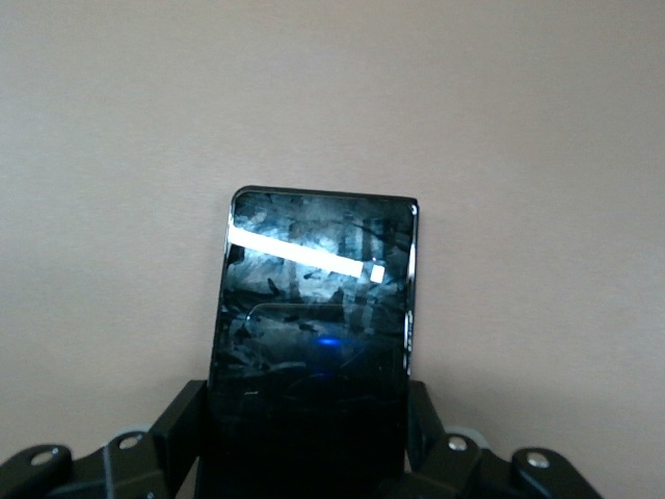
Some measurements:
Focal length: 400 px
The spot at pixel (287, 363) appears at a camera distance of 14.3 centimetres.
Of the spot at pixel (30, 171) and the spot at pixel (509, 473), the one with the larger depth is the spot at pixel (30, 171).
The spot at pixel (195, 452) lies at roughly 14.1 centimetres from the camera.
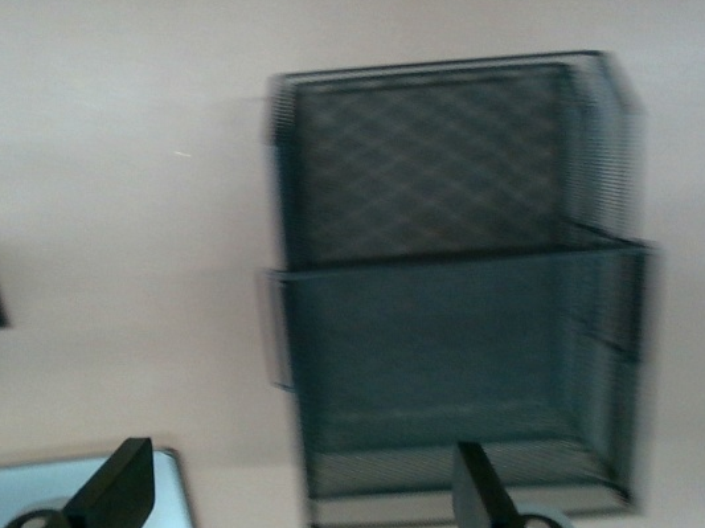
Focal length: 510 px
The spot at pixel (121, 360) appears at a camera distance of 51.1 centimetres.
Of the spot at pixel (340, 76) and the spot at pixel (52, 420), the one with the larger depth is the spot at pixel (52, 420).
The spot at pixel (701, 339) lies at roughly 50.1 centimetres from the camera.
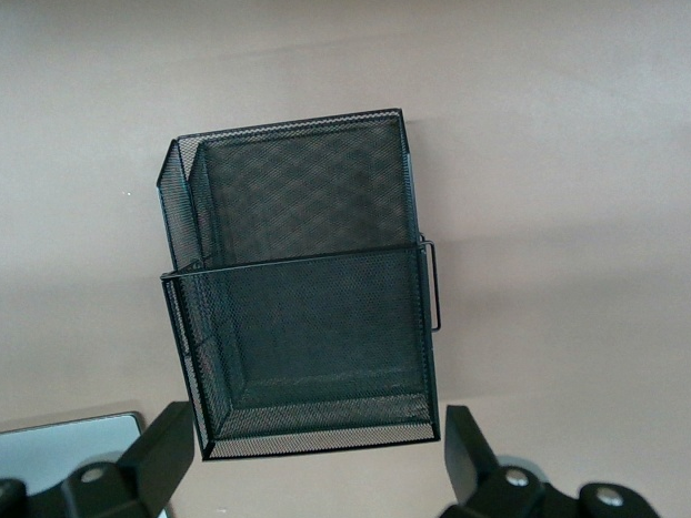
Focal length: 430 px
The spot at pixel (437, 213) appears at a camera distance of 53.1 centimetres.
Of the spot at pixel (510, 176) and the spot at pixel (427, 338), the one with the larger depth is the spot at pixel (510, 176).
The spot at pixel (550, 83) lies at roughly 49.5 centimetres from the camera.
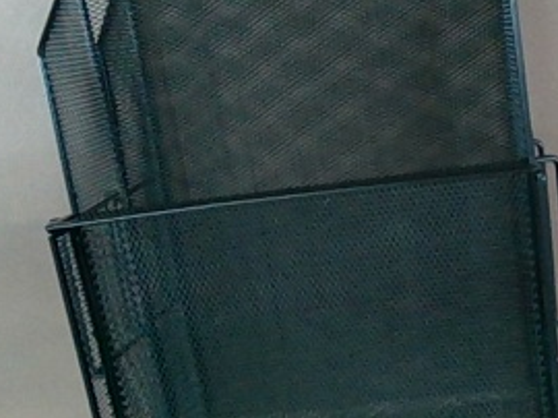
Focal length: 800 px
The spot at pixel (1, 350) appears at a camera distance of 61.9 centimetres.
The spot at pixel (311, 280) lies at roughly 55.9 centimetres from the camera.
